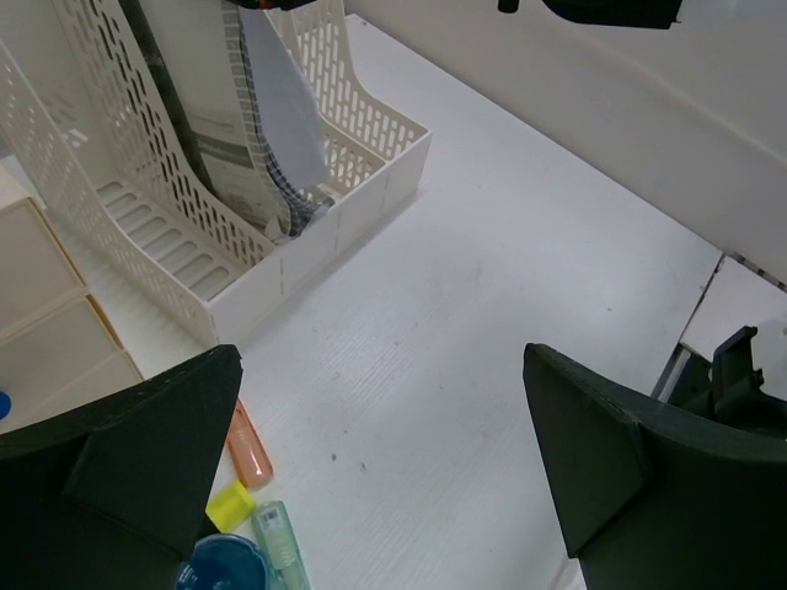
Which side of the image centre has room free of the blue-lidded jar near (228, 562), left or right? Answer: Right
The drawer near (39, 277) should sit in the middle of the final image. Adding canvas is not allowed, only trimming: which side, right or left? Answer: Right
